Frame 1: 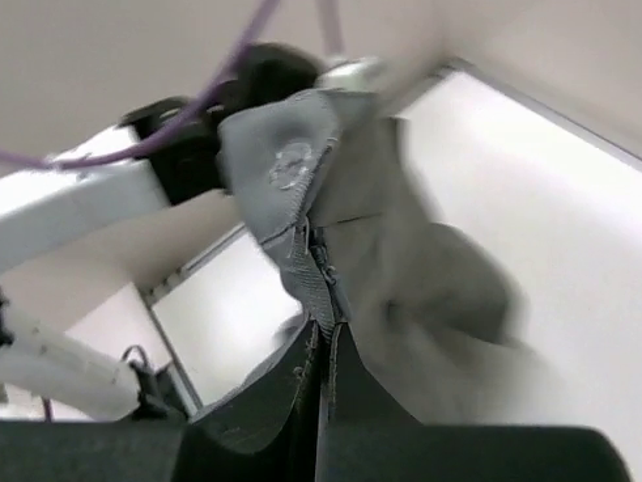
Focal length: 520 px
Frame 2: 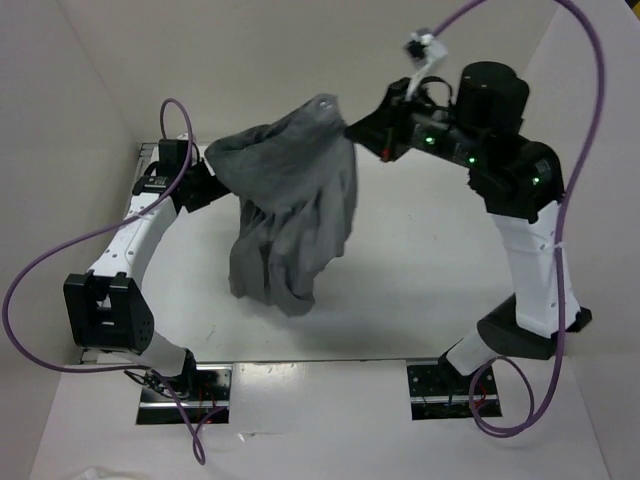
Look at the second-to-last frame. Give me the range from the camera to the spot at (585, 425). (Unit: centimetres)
55.1
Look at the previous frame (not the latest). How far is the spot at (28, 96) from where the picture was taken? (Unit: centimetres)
64.3
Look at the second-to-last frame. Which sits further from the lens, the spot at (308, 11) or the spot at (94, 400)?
spot at (308, 11)
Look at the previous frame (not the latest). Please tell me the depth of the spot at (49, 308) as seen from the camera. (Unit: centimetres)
85.7
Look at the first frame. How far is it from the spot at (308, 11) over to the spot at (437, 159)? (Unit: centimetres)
30.0
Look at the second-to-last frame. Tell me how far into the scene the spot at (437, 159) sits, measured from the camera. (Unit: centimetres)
81.8
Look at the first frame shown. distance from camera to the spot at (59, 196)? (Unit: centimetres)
38.3
